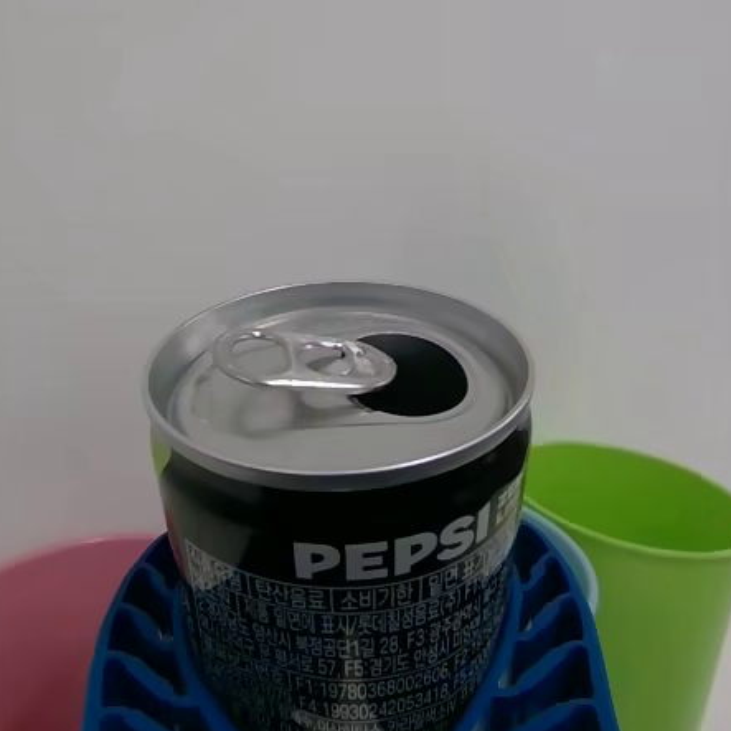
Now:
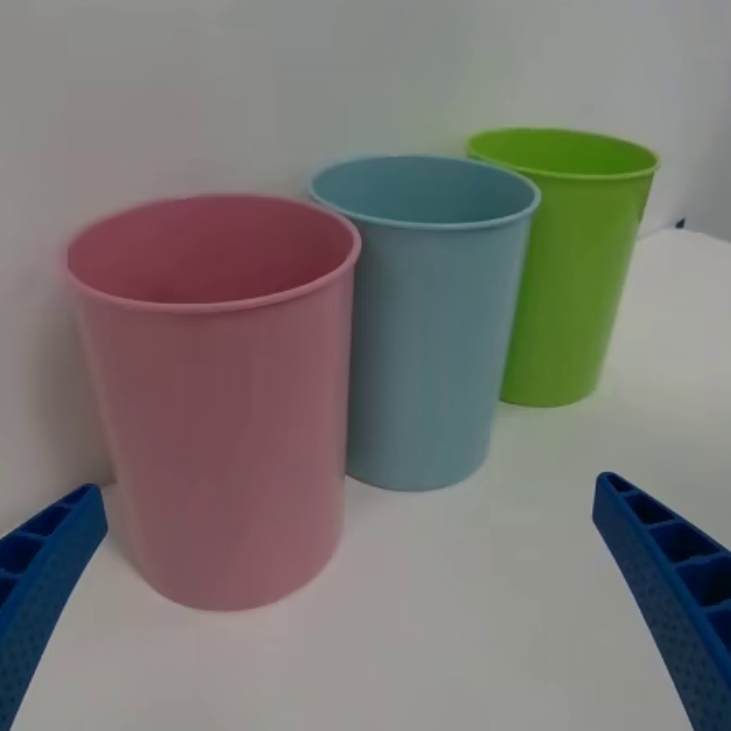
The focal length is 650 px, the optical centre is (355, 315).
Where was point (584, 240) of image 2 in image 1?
[659, 632]
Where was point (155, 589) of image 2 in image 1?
out of view
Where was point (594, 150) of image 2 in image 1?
[668, 485]
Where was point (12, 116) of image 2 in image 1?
out of view
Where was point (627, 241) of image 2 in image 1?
[718, 633]
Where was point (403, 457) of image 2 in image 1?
out of view
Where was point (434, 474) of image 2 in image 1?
out of view
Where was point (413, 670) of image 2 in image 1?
out of view
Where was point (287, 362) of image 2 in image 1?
out of view
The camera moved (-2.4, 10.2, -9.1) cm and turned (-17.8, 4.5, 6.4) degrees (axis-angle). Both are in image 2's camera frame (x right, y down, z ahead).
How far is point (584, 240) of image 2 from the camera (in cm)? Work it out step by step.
Same point in image 1: (659, 632)
Lens distortion: small
Corrected for the turn = (659, 632) rotated by (17.8, -4.5, -6.4) degrees = (595, 375)
Disparity in y = 375 - 240 = 135 px
Pixels from centre = 375 - 315 = 60 px
Depth = (focal length · move down - pixels from centre · move ahead) / disparity = (650 · 10.2 - 60 · (-9.1)) / 135 = (6630 - (-546)) / 135 = 7176 / 135 = 53.2 cm
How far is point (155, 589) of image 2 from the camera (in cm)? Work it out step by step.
Same point in image 1: out of view, so can't triangulate
Depth by eye ≈ 41.9 cm
